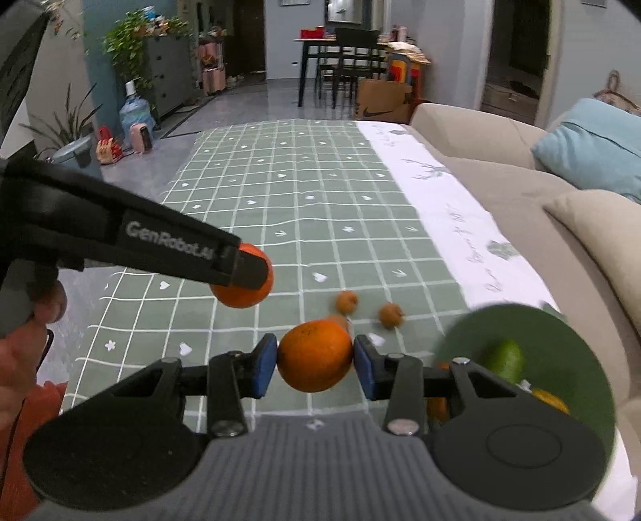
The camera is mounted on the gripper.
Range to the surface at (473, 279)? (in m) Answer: 0.358
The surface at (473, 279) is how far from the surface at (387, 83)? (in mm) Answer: 2324
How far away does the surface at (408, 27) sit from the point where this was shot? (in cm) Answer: 233.5
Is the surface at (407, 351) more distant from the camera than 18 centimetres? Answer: Yes
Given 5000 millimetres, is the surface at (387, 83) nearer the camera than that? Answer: Yes
